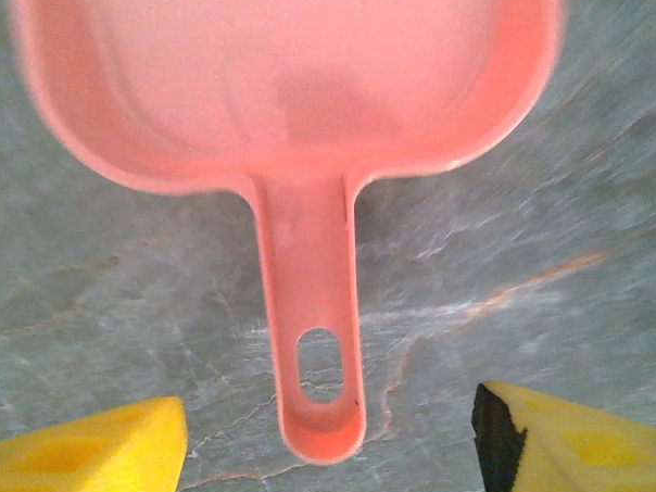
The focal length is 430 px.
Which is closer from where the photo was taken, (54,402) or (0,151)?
(0,151)

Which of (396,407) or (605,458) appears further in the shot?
(396,407)

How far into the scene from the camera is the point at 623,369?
0.552 ft

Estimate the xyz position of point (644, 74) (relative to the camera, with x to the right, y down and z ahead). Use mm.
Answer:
(102, -55, 138)

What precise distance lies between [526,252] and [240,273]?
4.07 inches

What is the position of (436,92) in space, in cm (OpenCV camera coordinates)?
(3.5, -5.0, 13.9)

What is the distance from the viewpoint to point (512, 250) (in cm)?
15.4

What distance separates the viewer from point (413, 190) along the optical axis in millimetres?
147

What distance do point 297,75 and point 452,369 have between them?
0.122 meters

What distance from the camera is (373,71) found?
136 millimetres

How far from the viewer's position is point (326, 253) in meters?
0.149

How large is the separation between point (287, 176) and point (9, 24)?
0.098 metres

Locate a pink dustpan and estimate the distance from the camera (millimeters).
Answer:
(295, 96), 138 millimeters

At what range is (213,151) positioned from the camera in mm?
142

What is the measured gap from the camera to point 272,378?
16.7 centimetres

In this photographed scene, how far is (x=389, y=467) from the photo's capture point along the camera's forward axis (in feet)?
0.589

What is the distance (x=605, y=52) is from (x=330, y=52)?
0.288 ft

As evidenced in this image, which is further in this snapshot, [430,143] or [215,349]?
[215,349]
